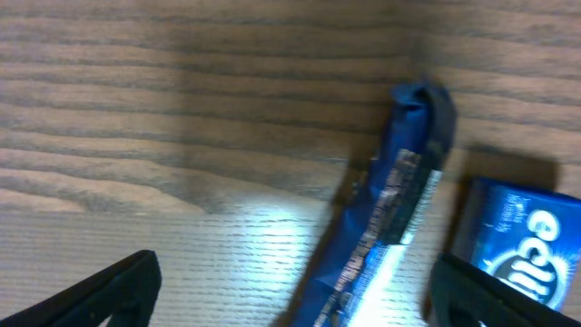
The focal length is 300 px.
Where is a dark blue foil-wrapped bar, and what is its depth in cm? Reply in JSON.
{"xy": [382, 217], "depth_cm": 10.7}
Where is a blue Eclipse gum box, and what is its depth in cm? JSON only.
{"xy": [519, 235], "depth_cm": 11.0}
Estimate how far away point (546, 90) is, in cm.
12.1
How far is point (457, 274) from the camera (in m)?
0.080
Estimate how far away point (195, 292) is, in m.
0.148
